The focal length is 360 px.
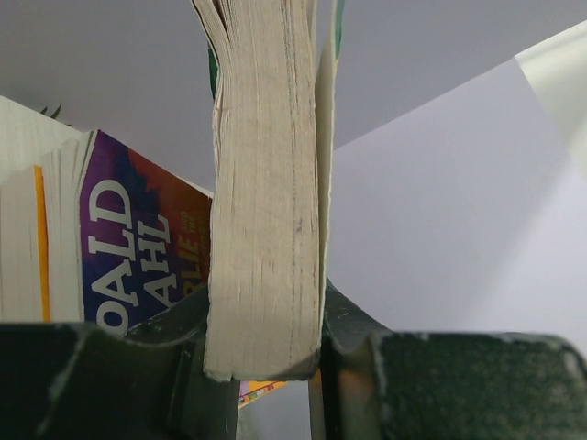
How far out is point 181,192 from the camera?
216 mm

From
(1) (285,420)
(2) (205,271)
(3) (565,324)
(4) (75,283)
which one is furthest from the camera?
(1) (285,420)

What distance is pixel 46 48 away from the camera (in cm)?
39.7

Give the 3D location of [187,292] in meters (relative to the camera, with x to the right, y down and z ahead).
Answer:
(-0.057, 0.039, 0.197)

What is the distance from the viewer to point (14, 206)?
0.162 m

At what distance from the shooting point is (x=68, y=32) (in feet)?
1.268

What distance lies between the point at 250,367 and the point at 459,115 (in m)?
0.890

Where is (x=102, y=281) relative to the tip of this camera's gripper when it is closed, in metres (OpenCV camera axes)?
(-0.073, 0.007, -0.001)

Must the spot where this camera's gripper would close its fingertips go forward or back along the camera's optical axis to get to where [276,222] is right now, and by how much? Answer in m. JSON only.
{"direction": "back", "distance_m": 0.069}

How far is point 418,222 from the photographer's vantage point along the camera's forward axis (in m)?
0.823

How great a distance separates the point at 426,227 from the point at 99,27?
71.0cm

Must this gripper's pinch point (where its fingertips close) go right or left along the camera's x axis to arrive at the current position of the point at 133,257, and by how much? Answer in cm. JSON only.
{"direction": "left", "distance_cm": 6.9}

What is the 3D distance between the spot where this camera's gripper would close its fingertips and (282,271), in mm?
71

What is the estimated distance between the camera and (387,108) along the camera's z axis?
802 mm

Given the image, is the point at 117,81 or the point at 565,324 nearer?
the point at 117,81

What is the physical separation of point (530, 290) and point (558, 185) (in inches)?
9.03

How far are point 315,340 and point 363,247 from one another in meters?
0.794

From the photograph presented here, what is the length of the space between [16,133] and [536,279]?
87.8cm

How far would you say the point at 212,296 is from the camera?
0.256 ft

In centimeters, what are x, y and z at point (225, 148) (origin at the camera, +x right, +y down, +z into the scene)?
(-1.5, -1.7, 8.2)

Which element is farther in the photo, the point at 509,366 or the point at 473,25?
the point at 473,25

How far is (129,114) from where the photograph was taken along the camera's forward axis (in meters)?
0.543

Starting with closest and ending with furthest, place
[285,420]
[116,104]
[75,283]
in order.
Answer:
[75,283], [116,104], [285,420]

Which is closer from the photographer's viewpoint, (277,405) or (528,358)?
(528,358)

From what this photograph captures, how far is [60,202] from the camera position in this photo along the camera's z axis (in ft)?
0.502

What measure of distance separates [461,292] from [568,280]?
0.206m

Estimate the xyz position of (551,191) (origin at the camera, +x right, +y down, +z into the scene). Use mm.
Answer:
(552, -66, 755)
